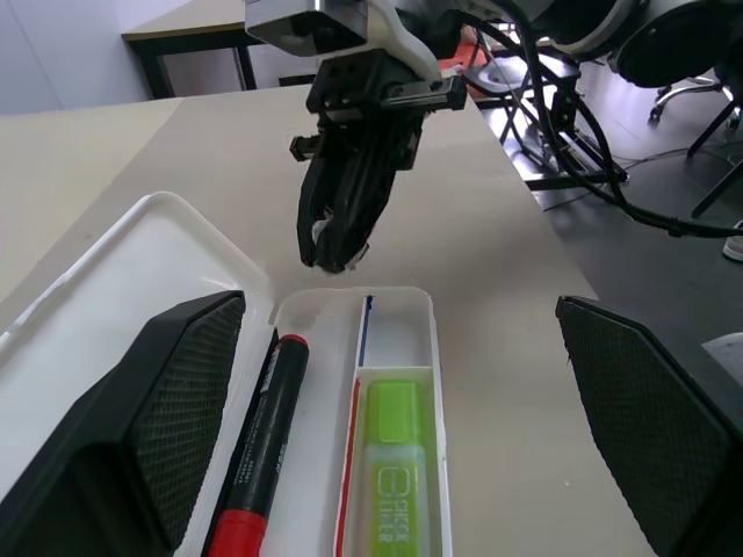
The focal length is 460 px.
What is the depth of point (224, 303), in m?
0.093
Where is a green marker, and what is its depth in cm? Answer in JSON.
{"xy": [396, 493], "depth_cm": 17.2}
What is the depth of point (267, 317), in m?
0.256
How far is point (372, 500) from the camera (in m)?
0.172
